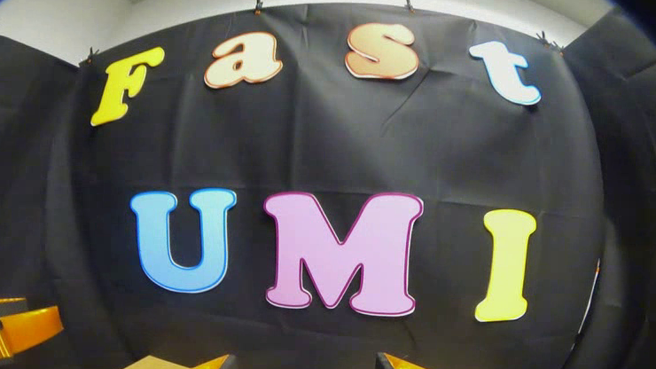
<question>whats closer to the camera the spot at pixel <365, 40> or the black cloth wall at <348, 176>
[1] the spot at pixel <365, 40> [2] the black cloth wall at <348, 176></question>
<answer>[2]</answer>
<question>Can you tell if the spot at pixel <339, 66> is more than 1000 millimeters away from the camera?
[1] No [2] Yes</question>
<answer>[1]</answer>
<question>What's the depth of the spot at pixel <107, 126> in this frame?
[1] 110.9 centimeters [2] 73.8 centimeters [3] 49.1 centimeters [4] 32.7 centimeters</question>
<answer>[2]</answer>
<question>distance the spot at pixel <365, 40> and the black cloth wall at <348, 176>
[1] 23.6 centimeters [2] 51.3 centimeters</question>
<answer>[2]</answer>
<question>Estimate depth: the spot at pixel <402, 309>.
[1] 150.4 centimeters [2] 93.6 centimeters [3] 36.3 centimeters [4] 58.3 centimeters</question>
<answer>[4]</answer>
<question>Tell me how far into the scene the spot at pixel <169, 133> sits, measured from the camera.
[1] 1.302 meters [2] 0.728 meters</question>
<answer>[2]</answer>
